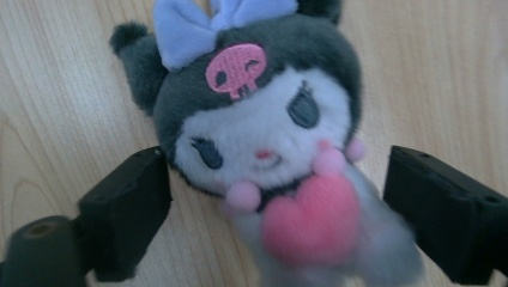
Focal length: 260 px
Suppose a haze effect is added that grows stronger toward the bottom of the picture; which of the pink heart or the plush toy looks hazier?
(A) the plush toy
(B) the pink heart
B
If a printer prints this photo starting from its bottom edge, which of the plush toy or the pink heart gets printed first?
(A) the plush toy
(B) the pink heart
B
